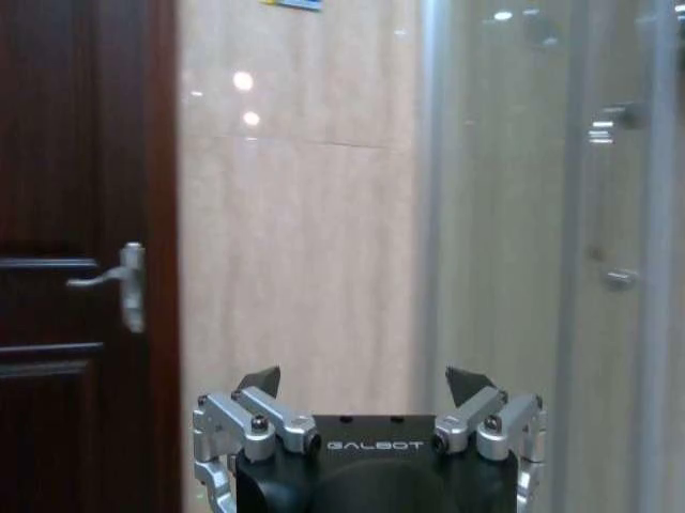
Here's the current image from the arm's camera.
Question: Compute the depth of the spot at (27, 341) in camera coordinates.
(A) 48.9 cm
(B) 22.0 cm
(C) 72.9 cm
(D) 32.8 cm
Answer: C

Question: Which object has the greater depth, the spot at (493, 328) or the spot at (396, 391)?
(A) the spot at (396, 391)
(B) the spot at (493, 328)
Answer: A

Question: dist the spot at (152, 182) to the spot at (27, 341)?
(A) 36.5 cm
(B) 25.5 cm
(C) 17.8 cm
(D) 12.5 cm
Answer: A

